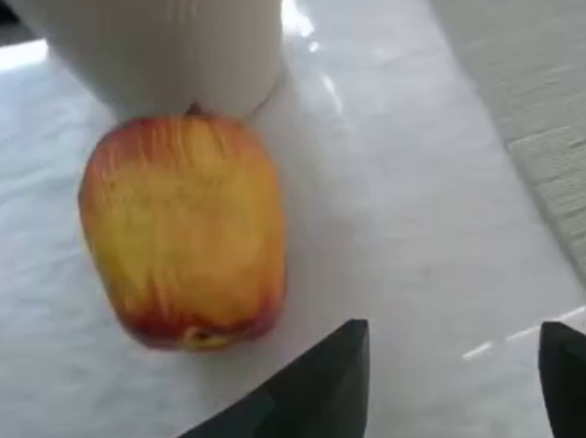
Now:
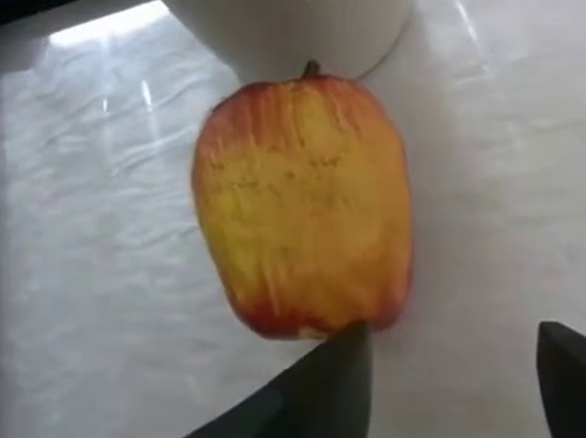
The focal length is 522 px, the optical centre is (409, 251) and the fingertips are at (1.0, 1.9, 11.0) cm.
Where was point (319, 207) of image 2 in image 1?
[206, 219]
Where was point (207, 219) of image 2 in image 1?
[96, 231]
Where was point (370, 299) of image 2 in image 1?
[253, 302]
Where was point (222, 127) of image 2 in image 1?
[114, 150]
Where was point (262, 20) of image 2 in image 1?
[149, 63]
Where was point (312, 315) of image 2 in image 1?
[199, 316]
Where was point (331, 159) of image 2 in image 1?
[217, 179]
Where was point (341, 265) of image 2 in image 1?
[227, 270]
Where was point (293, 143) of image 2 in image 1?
[182, 164]
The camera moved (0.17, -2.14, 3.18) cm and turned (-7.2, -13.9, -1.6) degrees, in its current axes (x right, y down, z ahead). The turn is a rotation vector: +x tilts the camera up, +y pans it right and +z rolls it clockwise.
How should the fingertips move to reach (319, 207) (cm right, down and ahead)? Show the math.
Match in image 1: (206, 219)
Lens distortion: small
Without the rotation = (206, 219) rotated by (7.2, 13.9, 1.6) degrees = (342, 152)
Shift in y = 152 - 207 = -55 px
Pixels from centre = 152 - 251 = -99 px
Depth = (focal length * move down - pixels from centre * move ahead) / shift = (522 * (-2.14) - (-99) * 3.18) / (-55) = (-1117.08 - (-314.82)) / (-55) = -802.26 / (-55) = 14.6 cm
Right of the camera = (x - centre x) * depth / focal length = (319 - 409) * 14.6 / 522 = -2.5 cm
Down from the camera = (y - centre y) * depth / focal length = (207 - 251) * 14.6 / 522 = -1.2 cm
Offset = (right, down, depth) - fingertips = (-2.5, -1.2, 14.6) - (1.0, 1.9, 11.0) = (-3.5, -3.1, 3.6) cm
Would closing now pinch that exact spot? no
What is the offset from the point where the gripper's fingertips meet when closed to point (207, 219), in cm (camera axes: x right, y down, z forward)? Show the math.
Match in image 1: (96, 231)
Lens distortion: small
Without the rotation = (96, 231) rotated by (7.2, 13.9, 1.6) degrees = (248, 164)
Shift in y = 164 - 219 = -55 px
Pixels from centre = 164 - 251 = -87 px
Depth = (focal length * move down - pixels from centre * move ahead) / shift = (522 * (-2.14) - (-87) * 3.18) / (-55) = (-1117.08 - (-276.66)) / (-55) = -840.42 / (-55) = 15.3 cm
Right of the camera = (x - centre x) * depth / focal length = (207 - 409) * 15.3 / 522 = -5.9 cm
Down from the camera = (y - centre y) * depth / focal length = (219 - 251) * 15.3 / 522 = -0.9 cm
Offset = (right, down, depth) - fingertips = (-5.9, -0.9, 15.3) - (1.0, 1.9, 11.0) = (-6.9, -2.8, 4.3) cm
Would closing now pinch that exact spot? no
